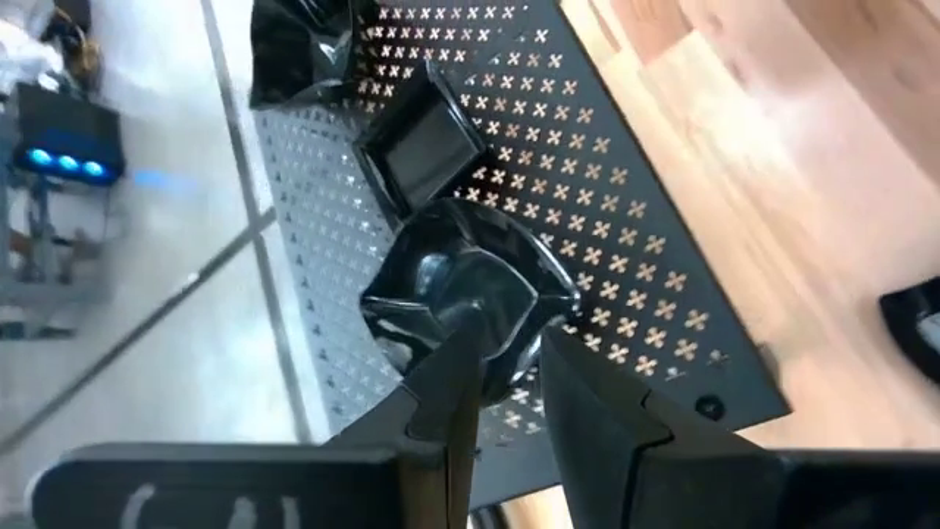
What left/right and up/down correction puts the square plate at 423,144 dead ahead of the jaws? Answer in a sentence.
Slide 36 mm left and 32 mm up.
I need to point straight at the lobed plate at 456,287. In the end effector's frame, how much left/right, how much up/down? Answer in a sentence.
It's 18 mm left and 21 mm down in the gripper's frame.
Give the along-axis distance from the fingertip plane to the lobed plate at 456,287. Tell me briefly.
Approximately 92 mm.
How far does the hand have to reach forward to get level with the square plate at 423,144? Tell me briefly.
150 mm from the fingertips.
